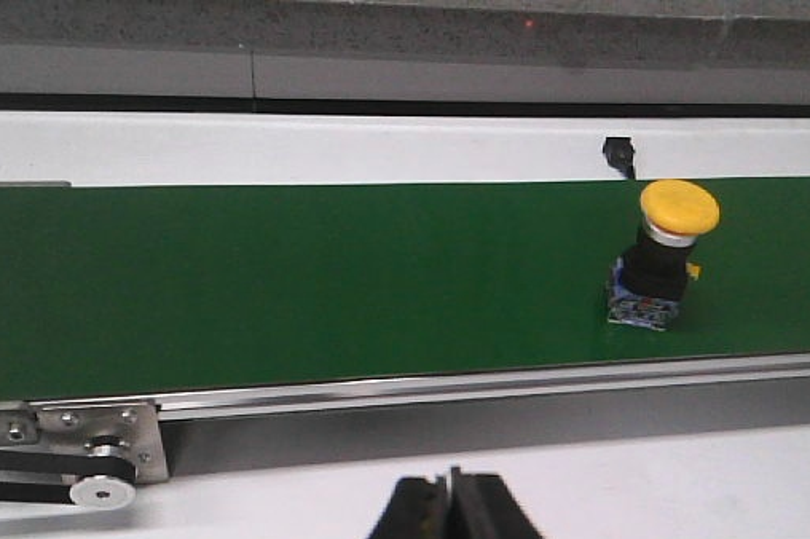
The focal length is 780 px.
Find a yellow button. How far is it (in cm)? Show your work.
Pixel: (678, 206)
Opposite edges: (643, 208), (718, 208)
Size in the image = 718 - 643 = 75 px
Real size ≈ 3.7 cm
Distance = focal length × real size / size in the image = 780 × 3.7 / 75 = 38.5 cm
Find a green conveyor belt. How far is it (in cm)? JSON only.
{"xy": [72, 291], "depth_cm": 38.7}
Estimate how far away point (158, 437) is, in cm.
37.0
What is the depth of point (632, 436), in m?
0.456
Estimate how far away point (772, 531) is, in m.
0.423
